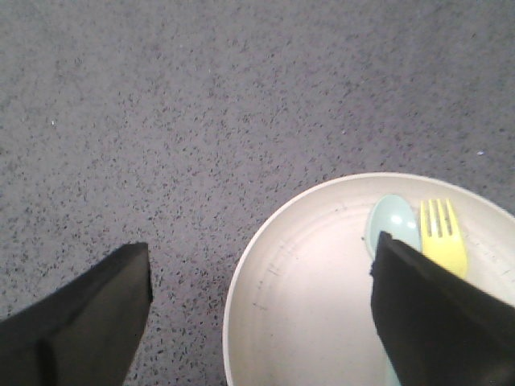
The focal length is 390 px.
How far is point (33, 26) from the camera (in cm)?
43.5
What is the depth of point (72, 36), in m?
0.42
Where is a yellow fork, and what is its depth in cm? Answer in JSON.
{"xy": [443, 238], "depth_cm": 25.6}
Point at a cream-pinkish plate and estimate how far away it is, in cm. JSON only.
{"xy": [315, 297], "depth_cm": 25.4}
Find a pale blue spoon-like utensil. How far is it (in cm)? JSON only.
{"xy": [393, 223], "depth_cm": 26.1}
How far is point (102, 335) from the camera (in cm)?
8.3
